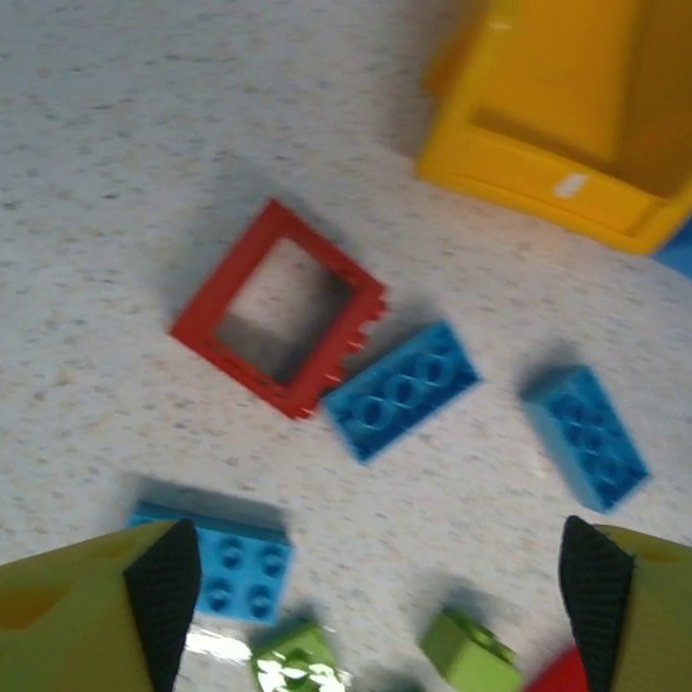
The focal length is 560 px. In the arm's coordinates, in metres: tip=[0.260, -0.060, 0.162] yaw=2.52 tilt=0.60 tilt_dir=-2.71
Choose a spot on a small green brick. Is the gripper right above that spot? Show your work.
Small green brick: pixel (470, 659)
Spot straight below the gripper: (267, 440)
Error right in the image ≈ 0.080 m
Error up in the image ≈ -0.088 m
Image right, in the arm's axes = (cos(yaw), sin(yaw)) = (cos(2.52), sin(2.52)) = (-0.813, 0.582)
Image up, in the arm's axes = (-sin(yaw), cos(yaw)) = (-0.582, -0.813)
Move = error right × image right + error up × image up = 0.080 × (-0.813, 0.582) + (-0.088) × (-0.582, -0.813) = (-0.014, 0.118) m
New position = tip + move = (0.260, -0.060) + (-0.014, 0.118) = (0.246, 0.058) m
Length of the move = √((-0.014)² + 0.118²) = 0.119 m
Lined up (within 0.02 m)? 0.119 ≥ 0.02, so no
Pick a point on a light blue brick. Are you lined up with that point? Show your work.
Light blue brick: pixel (573, 417)
Spot straight below the gripper: (267, 440)
Error right in the image ≈ 0.139 m
Error up in the image ≈ 0.009 m
Image right, in the arm's axes = (cos(yaw), sin(yaw)) = (cos(2.52), sin(2.52)) = (-0.813, 0.582)
Image up, in the arm's axes = (-sin(yaw), cos(yaw)) = (-0.582, -0.813)
Move = error right × image right + error up × image up = 0.139 × (-0.813, 0.582) + 0.009 × (-0.582, -0.813) = (-0.118, 0.074) m
New position = tip + move = (0.260, -0.060) + (-0.118, 0.074) = (0.142, 0.014) m
Length of the move = √((-0.118)² + 0.074²) = 0.139 m
Lined up (within 0.02 m)? 0.139 ≥ 0.02, so no
